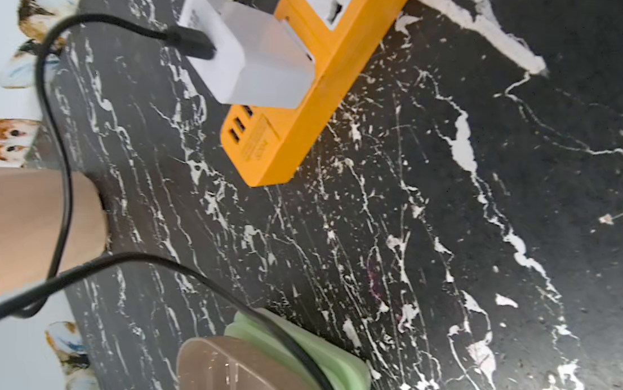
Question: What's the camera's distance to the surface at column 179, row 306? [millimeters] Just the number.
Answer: 423

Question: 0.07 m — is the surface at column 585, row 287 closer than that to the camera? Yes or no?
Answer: no

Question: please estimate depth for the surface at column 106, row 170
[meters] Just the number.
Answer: 0.486

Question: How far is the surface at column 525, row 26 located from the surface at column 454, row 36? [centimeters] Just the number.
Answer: 3.4

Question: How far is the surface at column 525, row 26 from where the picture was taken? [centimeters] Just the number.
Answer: 16.9

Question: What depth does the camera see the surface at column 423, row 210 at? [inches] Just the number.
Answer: 8.4

